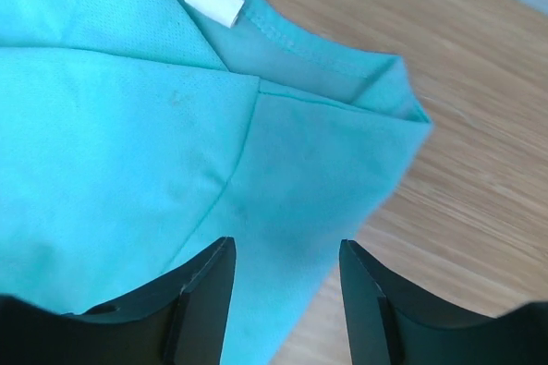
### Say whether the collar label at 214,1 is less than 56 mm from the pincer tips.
No

